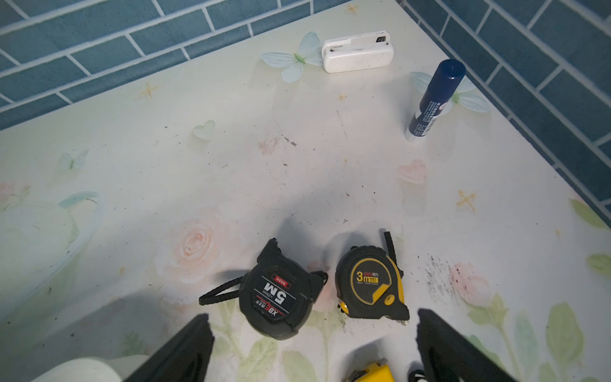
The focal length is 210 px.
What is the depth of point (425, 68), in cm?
33.8
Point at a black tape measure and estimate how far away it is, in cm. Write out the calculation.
Position in the image: (368, 273)
Edge pixels: (336, 286), (402, 275)
Size in pixels = √((402 - 336)² + (286 - 275)²) = 67 px
Physical size ≈ 6.3 cm
Distance from the camera = focal length × physical size / size in pixels = 210 × 6.3 / 67 = 19.7 cm
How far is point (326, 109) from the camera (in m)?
0.320
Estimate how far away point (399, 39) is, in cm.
36.5
